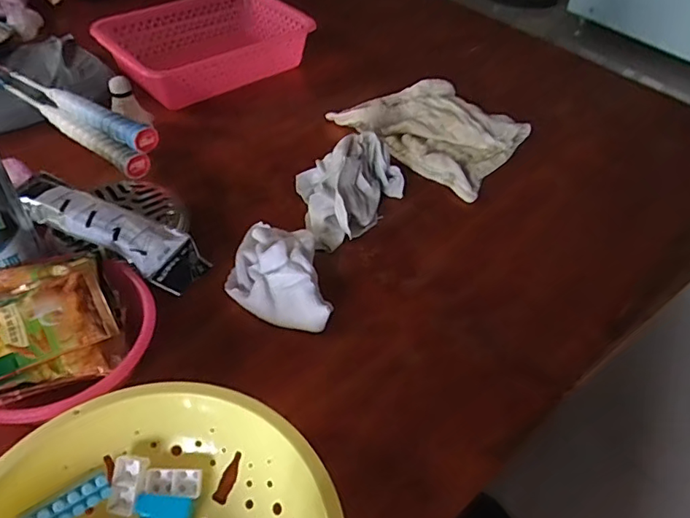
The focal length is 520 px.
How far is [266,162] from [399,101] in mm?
245

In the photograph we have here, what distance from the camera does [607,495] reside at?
4.025 feet

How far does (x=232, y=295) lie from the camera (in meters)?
0.536

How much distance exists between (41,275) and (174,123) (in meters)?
0.358

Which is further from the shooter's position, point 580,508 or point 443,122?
point 580,508

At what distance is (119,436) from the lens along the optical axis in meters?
0.407

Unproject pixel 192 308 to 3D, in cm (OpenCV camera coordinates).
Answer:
(-15.5, 5.0, 53.3)

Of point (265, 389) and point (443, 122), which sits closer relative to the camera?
point (265, 389)

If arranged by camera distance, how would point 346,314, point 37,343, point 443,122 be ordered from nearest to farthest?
point 37,343, point 346,314, point 443,122

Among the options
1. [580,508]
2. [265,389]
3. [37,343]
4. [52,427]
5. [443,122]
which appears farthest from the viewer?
[580,508]

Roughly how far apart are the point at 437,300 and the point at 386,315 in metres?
0.056

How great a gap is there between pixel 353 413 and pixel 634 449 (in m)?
1.089

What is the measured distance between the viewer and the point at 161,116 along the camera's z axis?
2.534 ft

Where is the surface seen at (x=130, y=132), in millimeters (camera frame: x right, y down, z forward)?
(-244, -144, 596)

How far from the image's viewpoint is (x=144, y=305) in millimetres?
485

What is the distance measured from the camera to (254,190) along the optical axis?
2.179 feet

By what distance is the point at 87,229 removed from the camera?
0.527 meters

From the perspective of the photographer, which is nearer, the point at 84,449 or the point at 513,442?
the point at 84,449

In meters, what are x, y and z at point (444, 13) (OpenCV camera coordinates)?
(0.203, -0.500, 1.068)

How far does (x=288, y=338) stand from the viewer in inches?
20.22

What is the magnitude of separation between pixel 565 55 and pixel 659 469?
99.0 centimetres

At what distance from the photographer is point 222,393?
40.4cm

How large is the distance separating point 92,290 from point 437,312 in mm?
326
